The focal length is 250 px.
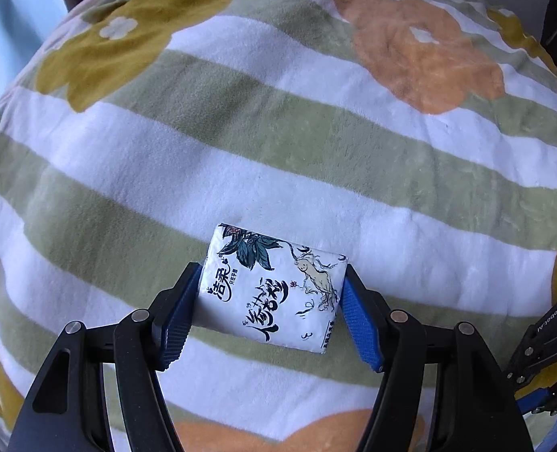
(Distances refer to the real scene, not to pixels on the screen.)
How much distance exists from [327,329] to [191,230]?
11.7cm

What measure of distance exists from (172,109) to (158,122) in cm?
1.6

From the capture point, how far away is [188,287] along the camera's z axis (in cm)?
9.4

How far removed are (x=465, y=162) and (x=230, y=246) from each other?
23.2cm

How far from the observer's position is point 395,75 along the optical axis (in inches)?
8.18

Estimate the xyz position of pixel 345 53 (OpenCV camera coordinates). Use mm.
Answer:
(72, -176, 204)

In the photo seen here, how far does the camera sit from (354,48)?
8.13 inches

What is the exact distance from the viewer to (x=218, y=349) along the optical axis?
0.520 feet

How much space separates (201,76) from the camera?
0.172 metres

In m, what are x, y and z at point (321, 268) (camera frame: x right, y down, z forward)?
(0.018, 0.018, 0.104)

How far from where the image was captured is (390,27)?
216 mm

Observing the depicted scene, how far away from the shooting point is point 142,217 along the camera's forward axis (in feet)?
0.536

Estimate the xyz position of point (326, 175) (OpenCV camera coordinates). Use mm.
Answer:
(37, -38, 182)

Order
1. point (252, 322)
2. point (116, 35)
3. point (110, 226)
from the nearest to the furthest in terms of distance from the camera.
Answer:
point (252, 322) < point (110, 226) < point (116, 35)

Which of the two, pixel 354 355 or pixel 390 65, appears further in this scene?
pixel 390 65

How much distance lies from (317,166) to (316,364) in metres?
0.147

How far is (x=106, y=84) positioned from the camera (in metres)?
0.166

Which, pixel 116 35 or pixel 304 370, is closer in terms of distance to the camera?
pixel 304 370

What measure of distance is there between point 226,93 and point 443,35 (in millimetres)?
335

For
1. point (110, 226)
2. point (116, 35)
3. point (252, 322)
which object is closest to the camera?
point (252, 322)

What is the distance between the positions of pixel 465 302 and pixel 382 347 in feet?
0.518

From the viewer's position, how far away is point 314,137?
18.7 centimetres
